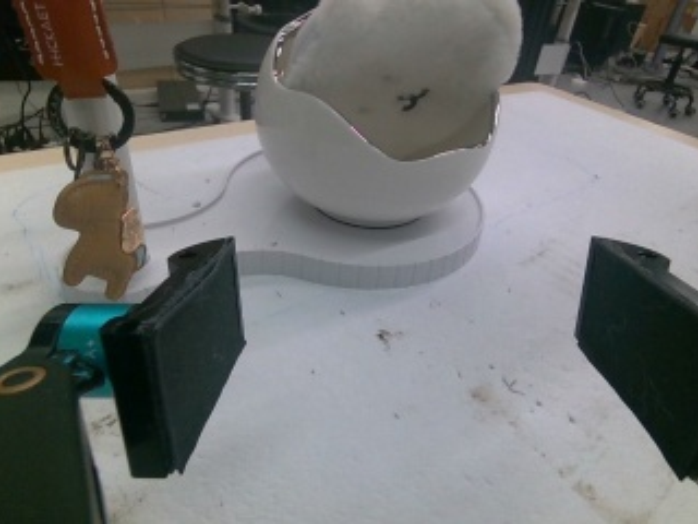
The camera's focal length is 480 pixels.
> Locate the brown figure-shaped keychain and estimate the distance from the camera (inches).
(103, 223), 8.0 inches
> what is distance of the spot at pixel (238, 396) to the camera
7.6 inches.
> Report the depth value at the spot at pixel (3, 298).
8.8 inches.
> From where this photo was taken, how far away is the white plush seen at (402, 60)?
9.3 inches.
